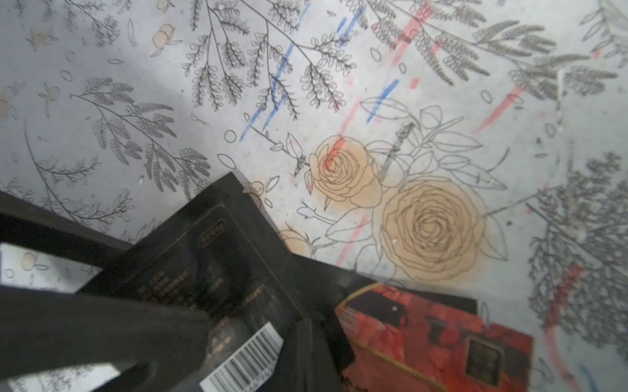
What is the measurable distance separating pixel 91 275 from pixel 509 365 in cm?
17.6

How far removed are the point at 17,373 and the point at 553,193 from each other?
0.514 feet

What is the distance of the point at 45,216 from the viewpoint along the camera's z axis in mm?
81

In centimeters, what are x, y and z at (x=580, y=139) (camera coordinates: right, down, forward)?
(9.8, -2.0, 9.5)

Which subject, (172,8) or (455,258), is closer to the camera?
(455,258)

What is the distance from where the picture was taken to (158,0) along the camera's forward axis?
13.4 cm

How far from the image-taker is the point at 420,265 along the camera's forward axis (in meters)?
0.098

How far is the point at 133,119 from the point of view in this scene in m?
0.127

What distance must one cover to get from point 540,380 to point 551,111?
9.1 centimetres

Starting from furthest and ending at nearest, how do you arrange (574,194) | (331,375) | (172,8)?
(172,8), (574,194), (331,375)

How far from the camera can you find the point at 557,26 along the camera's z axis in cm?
10.1

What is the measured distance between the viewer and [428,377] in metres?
0.080

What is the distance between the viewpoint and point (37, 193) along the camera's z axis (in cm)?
13.1

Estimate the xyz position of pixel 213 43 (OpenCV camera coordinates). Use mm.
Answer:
(-52, -74, 125)

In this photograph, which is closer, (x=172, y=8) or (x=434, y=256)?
(x=434, y=256)

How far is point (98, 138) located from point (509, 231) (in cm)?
19.8

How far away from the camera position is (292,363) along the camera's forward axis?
0.071 metres

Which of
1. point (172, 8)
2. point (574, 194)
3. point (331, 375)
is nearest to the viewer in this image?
point (331, 375)

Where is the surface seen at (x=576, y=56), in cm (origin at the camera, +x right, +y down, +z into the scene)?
(10.1, -5.0, 9.9)

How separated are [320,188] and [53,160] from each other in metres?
0.153

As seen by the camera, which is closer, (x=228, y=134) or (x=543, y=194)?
(x=543, y=194)

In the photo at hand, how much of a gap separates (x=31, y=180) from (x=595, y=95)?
27.0 centimetres

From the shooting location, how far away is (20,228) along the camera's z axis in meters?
0.075
